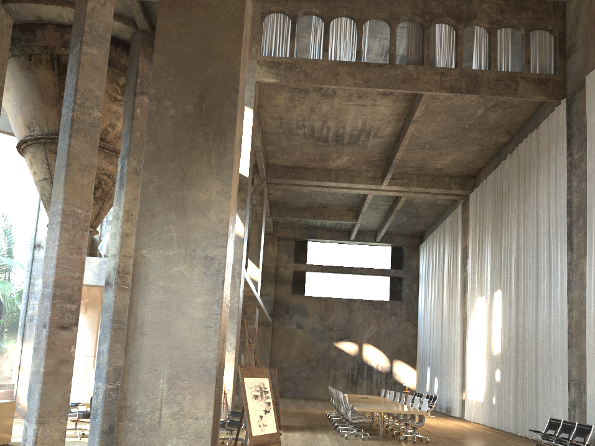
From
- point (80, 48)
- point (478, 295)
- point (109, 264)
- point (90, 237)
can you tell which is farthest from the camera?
point (478, 295)

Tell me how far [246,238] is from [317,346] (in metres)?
16.6

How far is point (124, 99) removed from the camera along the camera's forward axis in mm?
8399

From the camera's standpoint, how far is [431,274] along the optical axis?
26.6 metres

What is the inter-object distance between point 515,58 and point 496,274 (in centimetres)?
696

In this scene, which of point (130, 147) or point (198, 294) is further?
point (130, 147)

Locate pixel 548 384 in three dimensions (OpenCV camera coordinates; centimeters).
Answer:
(628, 401, 1321)

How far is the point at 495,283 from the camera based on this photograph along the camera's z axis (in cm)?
1769

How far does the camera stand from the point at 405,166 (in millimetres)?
21039

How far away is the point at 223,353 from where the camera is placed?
21.4 feet

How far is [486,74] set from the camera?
14724 millimetres

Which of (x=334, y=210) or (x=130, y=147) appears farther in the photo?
(x=334, y=210)

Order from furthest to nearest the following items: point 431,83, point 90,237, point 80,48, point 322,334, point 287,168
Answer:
point 322,334
point 287,168
point 90,237
point 431,83
point 80,48

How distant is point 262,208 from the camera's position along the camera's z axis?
2139 centimetres

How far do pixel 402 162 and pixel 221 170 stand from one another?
1481cm

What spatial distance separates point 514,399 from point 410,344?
14.4 metres

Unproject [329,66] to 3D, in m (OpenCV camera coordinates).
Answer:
(0.83, -3.99, 14.78)

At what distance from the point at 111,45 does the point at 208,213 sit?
149 inches

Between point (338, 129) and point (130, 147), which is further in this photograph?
point (338, 129)

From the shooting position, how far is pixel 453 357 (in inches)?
846

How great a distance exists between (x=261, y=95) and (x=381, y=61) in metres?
7.66

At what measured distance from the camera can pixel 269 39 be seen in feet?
50.3

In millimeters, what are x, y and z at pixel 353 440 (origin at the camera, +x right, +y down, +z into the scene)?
(1292, 4960, 11998)
